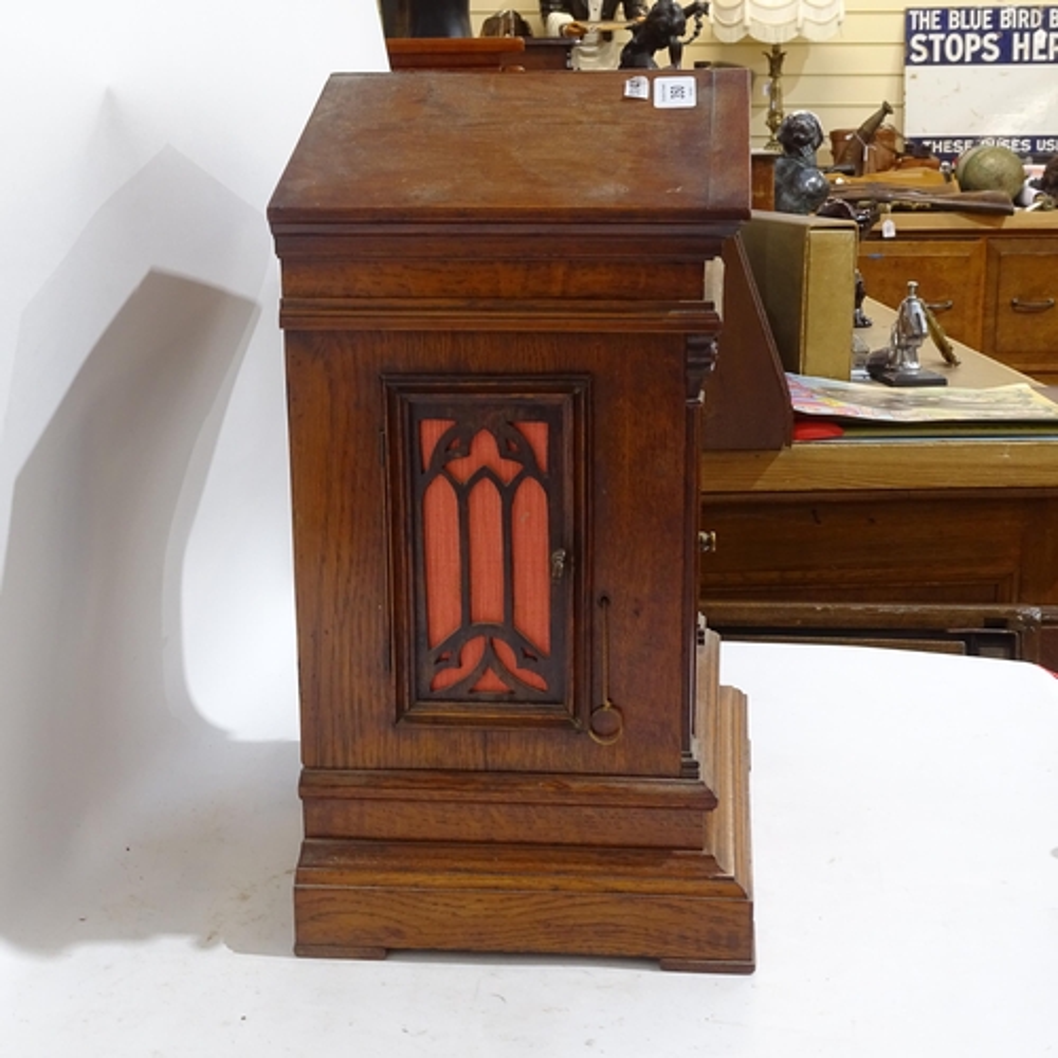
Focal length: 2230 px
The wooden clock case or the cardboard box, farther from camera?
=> The cardboard box
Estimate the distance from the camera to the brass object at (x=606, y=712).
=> 1.24m
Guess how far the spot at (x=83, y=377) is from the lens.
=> 1.41m
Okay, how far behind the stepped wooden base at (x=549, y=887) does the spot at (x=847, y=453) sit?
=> 0.85m
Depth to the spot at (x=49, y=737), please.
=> 1.38m
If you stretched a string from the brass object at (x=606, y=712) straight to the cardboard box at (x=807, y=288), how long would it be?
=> 1.09m
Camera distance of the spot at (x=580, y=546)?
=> 1.22m
